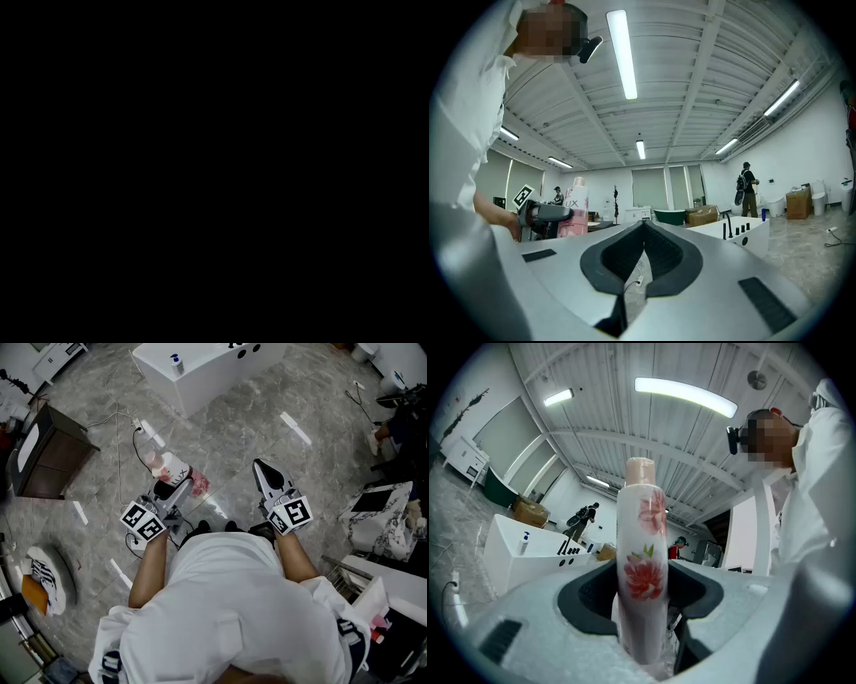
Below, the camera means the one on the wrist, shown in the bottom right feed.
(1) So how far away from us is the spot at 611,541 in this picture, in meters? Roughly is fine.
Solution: Around 4.28 meters.
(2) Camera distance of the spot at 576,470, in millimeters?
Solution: It's 4104 millimeters away.
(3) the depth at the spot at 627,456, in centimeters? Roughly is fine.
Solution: Roughly 244 centimeters.
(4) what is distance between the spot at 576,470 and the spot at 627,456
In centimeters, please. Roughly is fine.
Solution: ~327 centimeters
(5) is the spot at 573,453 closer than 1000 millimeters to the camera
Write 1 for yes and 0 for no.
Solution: 0
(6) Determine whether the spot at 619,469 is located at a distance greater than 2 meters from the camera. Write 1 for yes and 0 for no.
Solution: 1
